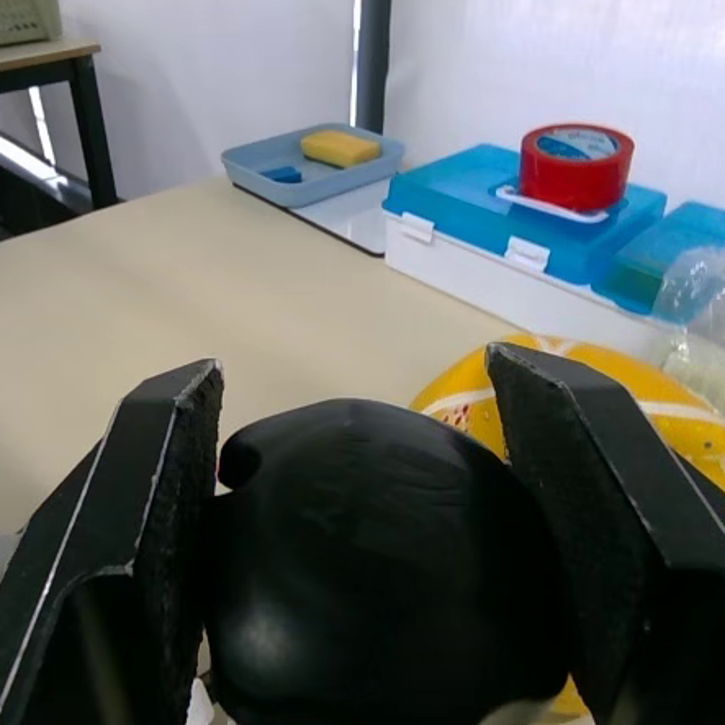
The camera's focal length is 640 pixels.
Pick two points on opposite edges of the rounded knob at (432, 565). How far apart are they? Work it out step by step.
Physical span: about 4.1 cm
Edge pixels: (205, 565), (560, 565)
Span in pixels = 560 - 205 = 355 px
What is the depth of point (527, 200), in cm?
60.2
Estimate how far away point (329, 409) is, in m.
0.08
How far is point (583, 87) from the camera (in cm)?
83.3
